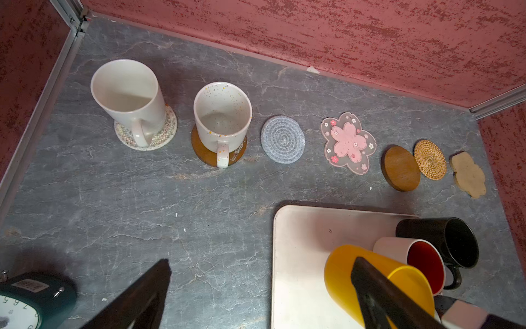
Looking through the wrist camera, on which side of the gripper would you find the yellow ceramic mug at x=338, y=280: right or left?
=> Right
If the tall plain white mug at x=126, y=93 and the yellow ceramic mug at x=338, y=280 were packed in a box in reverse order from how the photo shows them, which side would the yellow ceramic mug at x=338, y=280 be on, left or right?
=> Left
